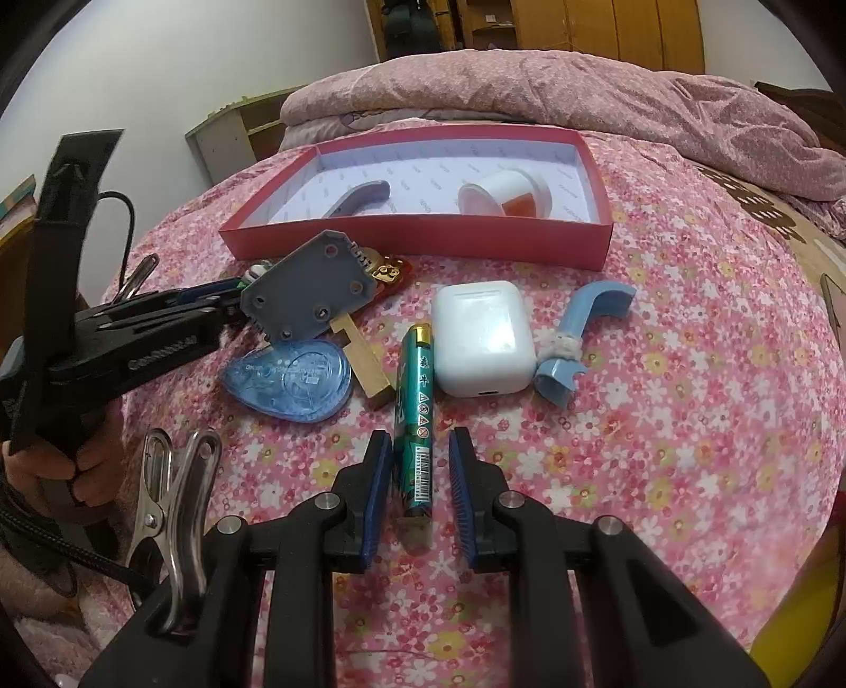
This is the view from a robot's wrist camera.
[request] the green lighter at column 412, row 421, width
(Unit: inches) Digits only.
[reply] 0.6
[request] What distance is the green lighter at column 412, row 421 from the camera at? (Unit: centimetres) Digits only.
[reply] 11.4
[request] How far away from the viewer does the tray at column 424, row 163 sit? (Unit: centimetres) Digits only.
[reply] 27.4
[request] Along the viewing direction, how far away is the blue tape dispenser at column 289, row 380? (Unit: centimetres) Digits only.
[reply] 14.4
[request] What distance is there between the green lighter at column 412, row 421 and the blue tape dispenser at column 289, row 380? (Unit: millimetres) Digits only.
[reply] 68
